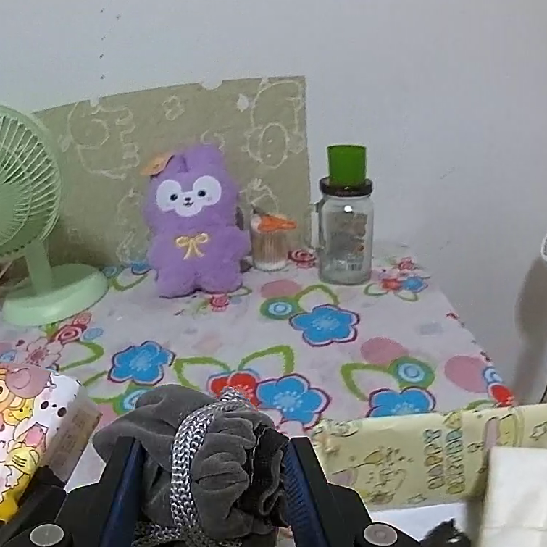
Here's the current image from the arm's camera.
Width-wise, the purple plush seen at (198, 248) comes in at 0.124 meters.
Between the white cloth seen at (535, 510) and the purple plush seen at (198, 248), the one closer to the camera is the white cloth.
